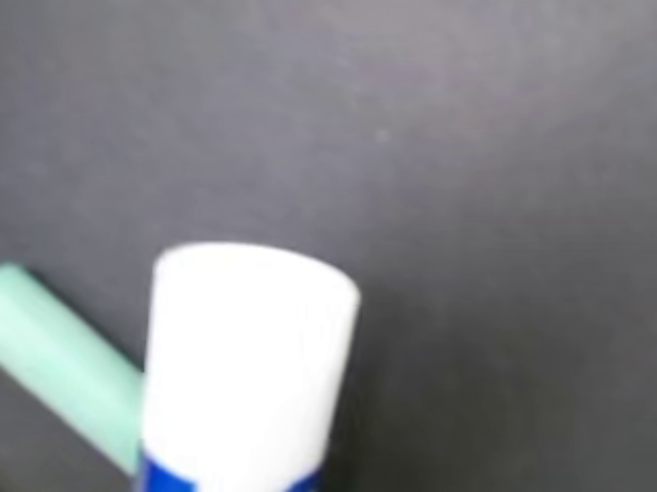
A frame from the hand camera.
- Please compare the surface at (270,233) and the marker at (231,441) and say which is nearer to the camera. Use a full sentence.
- Between the marker at (231,441) and the surface at (270,233), the nearer to the camera turns out to be the marker at (231,441).
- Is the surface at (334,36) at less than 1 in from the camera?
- no
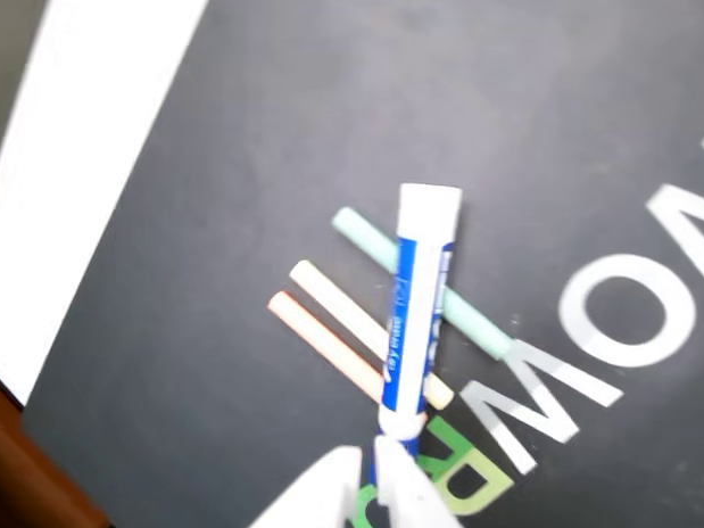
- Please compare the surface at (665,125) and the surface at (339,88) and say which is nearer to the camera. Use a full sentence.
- Between the surface at (339,88) and the surface at (665,125), the nearer to the camera turns out to be the surface at (665,125).
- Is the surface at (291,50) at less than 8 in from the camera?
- yes
